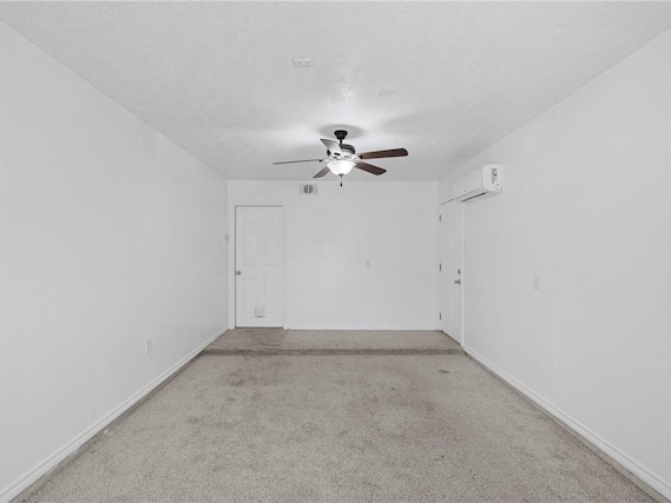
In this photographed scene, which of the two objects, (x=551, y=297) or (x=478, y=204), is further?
(x=478, y=204)

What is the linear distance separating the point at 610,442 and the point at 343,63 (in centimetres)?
277

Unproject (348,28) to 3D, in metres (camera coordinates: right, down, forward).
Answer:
(0.06, -1.10, 1.71)

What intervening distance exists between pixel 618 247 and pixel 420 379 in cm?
211

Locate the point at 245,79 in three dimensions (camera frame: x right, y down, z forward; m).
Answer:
(-0.58, -1.11, 2.23)

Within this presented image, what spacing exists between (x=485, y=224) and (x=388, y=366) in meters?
1.90

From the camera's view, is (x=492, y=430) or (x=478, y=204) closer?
(x=492, y=430)

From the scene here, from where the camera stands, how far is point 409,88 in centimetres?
236

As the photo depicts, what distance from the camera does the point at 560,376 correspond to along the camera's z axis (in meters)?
2.56

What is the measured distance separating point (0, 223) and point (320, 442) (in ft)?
7.20

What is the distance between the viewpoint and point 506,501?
1793mm

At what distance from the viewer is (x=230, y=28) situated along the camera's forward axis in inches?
67.5

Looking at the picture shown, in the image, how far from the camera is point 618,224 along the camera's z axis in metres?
2.06

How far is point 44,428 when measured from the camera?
1.90 m

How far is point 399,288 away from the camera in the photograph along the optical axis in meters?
5.47

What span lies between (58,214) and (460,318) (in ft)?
13.9

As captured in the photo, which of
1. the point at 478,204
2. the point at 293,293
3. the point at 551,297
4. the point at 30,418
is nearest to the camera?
the point at 30,418

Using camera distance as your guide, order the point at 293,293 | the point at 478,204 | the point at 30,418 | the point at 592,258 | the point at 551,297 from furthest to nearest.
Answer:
the point at 293,293 → the point at 478,204 → the point at 551,297 → the point at 592,258 → the point at 30,418

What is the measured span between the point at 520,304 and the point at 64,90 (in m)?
3.72

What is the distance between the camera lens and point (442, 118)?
2.91 m

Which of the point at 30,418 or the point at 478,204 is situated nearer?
the point at 30,418

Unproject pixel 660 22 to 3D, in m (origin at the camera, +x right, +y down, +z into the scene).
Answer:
(1.59, -1.12, 1.72)

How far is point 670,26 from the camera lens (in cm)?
175
